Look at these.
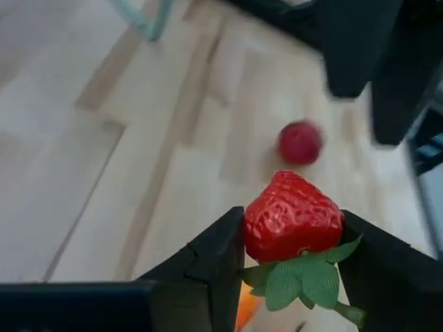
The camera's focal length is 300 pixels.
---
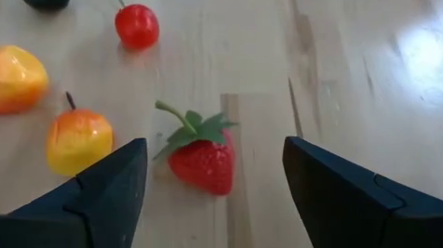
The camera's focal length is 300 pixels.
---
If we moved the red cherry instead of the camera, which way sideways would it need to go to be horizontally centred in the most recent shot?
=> right
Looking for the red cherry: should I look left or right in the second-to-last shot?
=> right
